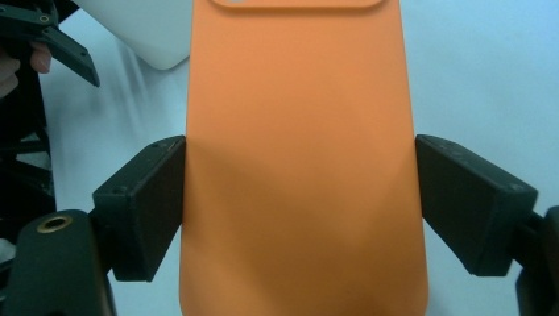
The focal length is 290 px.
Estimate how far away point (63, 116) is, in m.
0.310
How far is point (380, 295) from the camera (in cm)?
7.9
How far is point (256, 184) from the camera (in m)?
0.083
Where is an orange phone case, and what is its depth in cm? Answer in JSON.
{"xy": [301, 240], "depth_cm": 8.1}
